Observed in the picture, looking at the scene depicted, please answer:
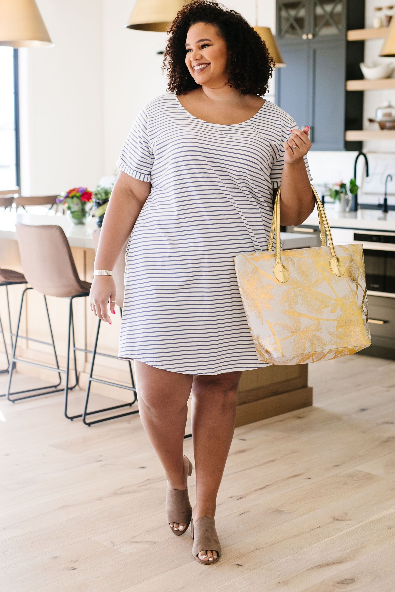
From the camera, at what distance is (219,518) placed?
8.36ft

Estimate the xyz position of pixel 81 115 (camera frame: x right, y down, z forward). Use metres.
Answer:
(-1.27, -1.99, 8.60)

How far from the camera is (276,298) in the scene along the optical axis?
2.05 m

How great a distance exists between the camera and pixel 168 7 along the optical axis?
10.4 ft

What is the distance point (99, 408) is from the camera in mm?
3761

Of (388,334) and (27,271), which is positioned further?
(388,334)

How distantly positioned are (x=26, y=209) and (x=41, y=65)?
5.56ft

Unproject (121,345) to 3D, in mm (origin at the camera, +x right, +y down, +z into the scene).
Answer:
(-214, 139, 2214)

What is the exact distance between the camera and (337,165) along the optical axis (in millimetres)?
6993

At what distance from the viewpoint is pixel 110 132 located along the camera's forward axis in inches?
347

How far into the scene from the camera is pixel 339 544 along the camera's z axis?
7.74 ft

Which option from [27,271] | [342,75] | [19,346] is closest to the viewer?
[27,271]

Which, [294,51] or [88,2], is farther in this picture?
[88,2]

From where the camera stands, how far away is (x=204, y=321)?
2122mm

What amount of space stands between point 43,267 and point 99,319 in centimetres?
44

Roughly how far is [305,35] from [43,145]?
3118 mm

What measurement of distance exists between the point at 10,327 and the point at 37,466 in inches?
60.8

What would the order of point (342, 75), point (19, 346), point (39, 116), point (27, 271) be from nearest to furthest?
point (27, 271) → point (19, 346) → point (342, 75) → point (39, 116)

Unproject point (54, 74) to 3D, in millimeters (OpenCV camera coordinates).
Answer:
(-1521, -2358, 8313)

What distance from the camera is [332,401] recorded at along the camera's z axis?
389cm

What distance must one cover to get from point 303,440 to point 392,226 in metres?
1.86

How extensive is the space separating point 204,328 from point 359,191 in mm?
5062

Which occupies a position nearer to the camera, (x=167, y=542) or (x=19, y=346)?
(x=167, y=542)
